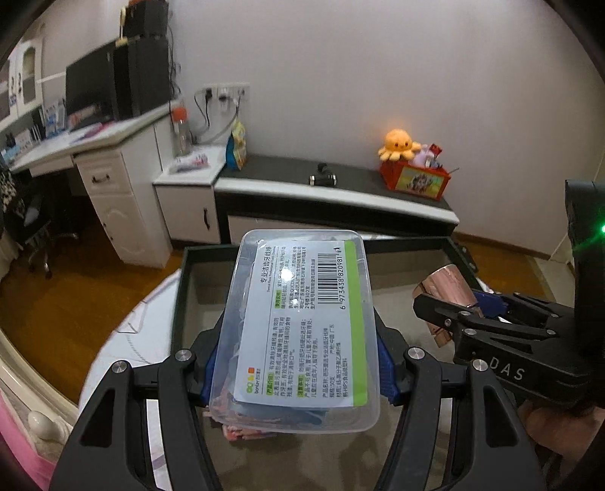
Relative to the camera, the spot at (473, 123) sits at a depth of 90.5 cm.
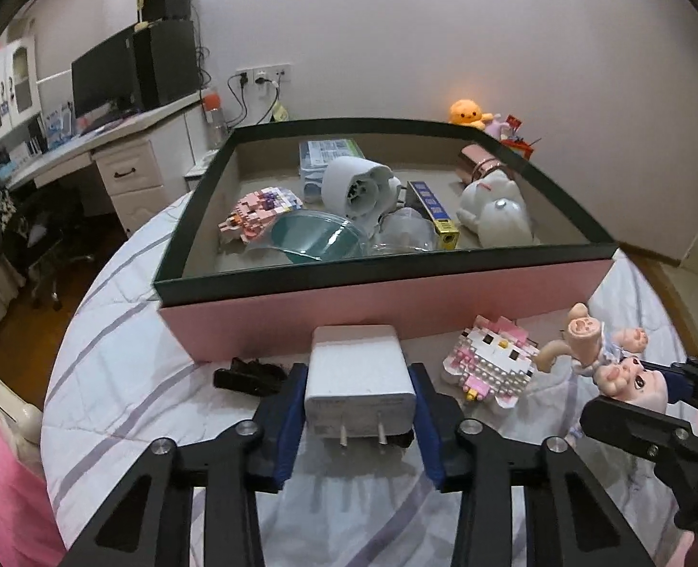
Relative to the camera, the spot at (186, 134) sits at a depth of 93.6 cm.
